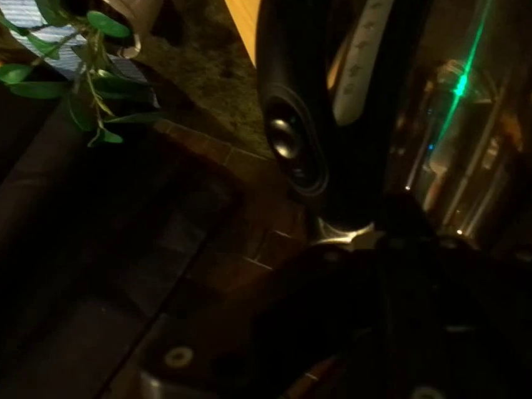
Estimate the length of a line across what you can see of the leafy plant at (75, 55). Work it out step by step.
Physical size: about 10.0 cm
Opposite edges: (33, 97), (113, 19)
Size in the image = sqrt((113 - 33)^2 + (97 - 19)^2) = 112 px
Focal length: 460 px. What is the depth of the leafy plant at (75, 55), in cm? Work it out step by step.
Depth = focal length * physical size / size in the image = 460 * 10.0 / 112 = 41.1 cm
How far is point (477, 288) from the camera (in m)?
0.100
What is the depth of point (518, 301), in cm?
9.5
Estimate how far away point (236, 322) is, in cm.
9.4
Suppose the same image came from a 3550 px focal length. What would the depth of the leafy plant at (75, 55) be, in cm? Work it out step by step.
Depth = focal length * physical size / size in the image = 3550 * 10.0 / 112 = 317.0 cm
